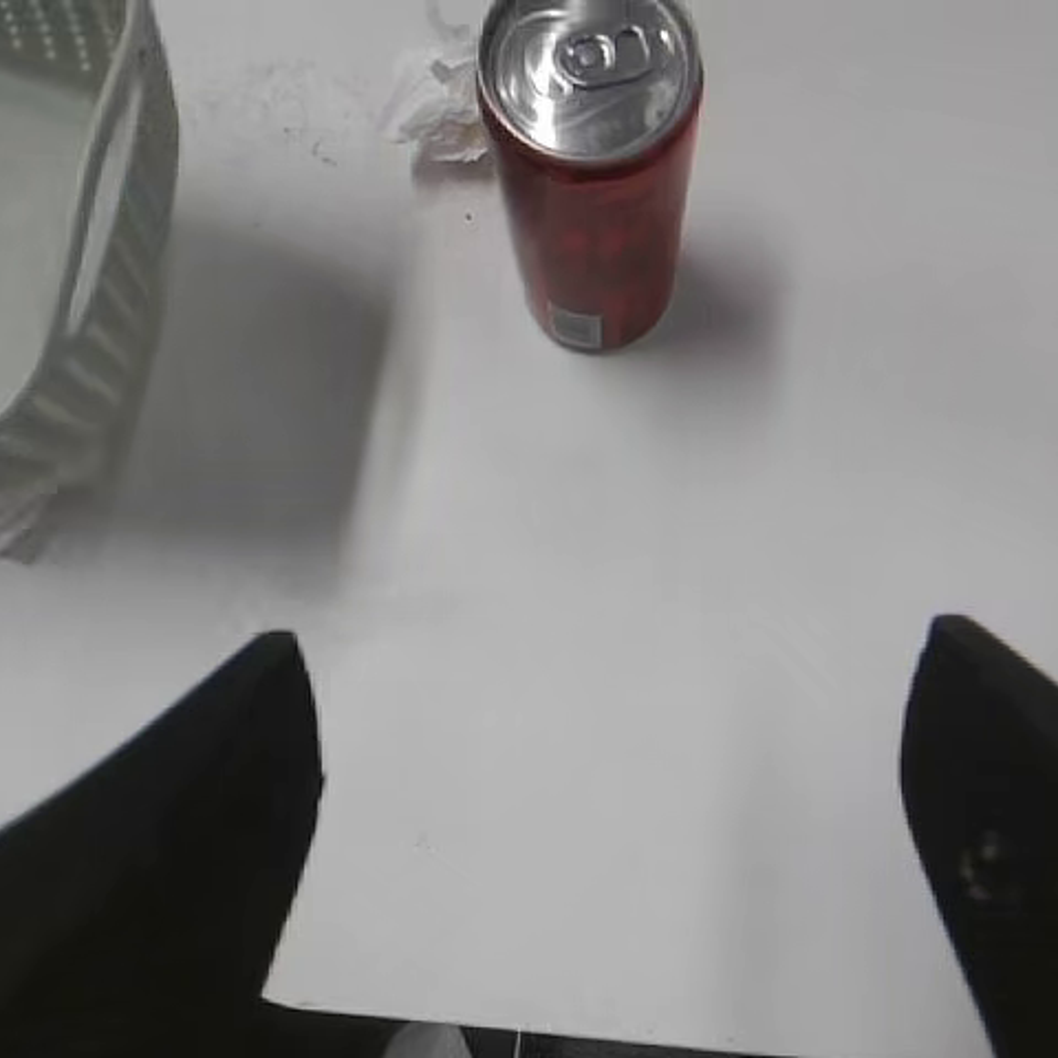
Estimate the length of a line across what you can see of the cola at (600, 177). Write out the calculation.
True size ≈ 4.9 cm
Endpoints: (501, 177), (688, 177)
Size in the image = 688 - 501 = 187 px
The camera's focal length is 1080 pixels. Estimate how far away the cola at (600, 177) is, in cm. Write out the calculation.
Depth = focal length × true size / size in the image = 1080 × 4.9 / 187 = 28.3 cm
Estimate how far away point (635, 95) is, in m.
0.259
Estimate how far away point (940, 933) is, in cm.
36.4
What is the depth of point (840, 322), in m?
0.399
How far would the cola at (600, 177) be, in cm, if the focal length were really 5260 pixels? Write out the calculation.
Depth = focal length × true size / size in the image = 5260 × 4.9 / 187 = 137.8 cm
